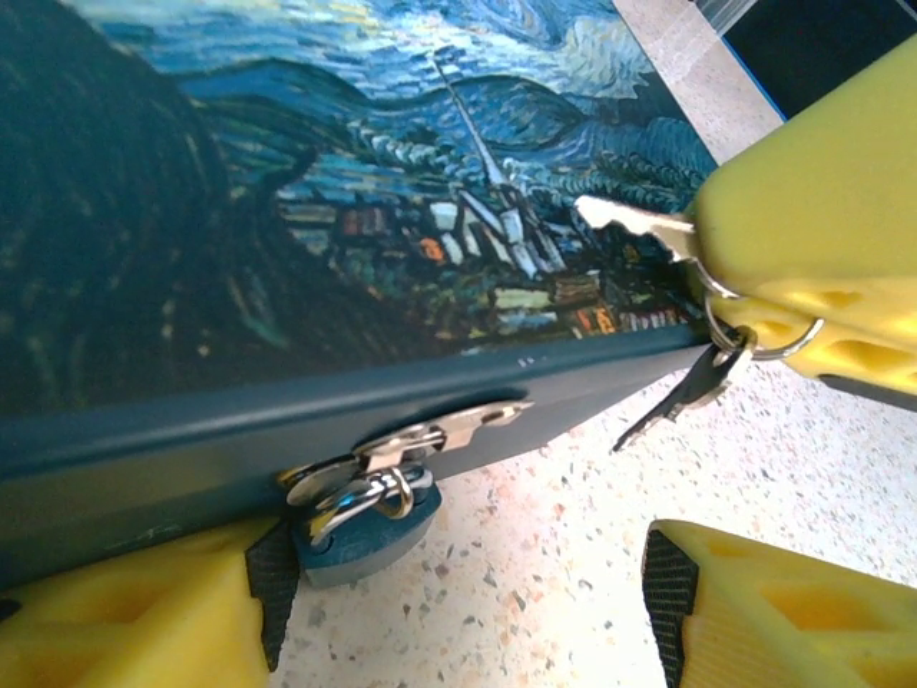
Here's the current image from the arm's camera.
Prompt: To carry something from the key seen at <628, 220> over to the padlock seen at <356, 528>, which direction in the camera image does the arm travel, left or right?
Response: left

Prompt: To avoid crossing, the arm entering from the image's left edge should take which object, the key seen at <628, 220> or the padlock seen at <356, 528>?
Response: the padlock

